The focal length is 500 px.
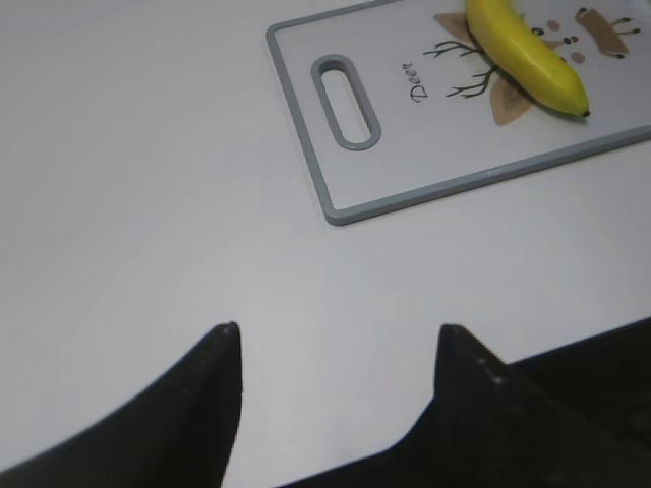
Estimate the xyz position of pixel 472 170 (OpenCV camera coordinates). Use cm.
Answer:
(11.5, -4.4, 39.2)

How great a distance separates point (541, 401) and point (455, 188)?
0.313m

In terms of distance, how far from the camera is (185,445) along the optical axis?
82mm

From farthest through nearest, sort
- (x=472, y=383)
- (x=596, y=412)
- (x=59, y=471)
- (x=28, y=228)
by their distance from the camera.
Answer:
(x=28, y=228) > (x=596, y=412) > (x=472, y=383) > (x=59, y=471)

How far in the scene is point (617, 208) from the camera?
0.378m

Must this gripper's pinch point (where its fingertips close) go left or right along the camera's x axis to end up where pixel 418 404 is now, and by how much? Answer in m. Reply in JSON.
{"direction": "right", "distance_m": 0.056}

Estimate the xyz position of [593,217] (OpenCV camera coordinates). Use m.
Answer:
(0.199, -0.007, 0.375)

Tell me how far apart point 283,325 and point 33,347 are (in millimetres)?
167

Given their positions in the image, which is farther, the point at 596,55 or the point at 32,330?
the point at 596,55

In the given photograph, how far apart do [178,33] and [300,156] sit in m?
0.189

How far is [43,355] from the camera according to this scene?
33.5cm

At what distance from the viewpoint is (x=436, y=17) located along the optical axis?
0.475m

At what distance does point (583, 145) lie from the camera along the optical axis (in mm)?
399

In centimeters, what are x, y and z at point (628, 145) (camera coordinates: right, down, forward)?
(24.4, -6.5, 40.7)

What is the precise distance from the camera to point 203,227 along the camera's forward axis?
379 mm

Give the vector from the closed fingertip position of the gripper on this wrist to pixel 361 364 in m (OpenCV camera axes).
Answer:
(0.021, 0.058, 0.206)

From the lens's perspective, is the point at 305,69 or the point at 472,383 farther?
the point at 305,69

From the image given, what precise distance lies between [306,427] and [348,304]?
84 mm

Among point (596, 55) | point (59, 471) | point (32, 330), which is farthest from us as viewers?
point (596, 55)

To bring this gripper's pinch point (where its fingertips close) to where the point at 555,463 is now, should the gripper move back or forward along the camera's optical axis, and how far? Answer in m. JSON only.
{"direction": "back", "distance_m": 0.055}

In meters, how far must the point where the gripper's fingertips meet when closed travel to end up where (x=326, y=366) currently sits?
0.214

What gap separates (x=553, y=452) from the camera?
68mm

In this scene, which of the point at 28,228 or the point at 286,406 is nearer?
the point at 286,406

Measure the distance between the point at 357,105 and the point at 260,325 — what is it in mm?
207

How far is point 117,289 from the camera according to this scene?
1.168 feet

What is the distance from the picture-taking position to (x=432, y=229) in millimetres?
374

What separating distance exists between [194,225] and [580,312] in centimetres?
28.0
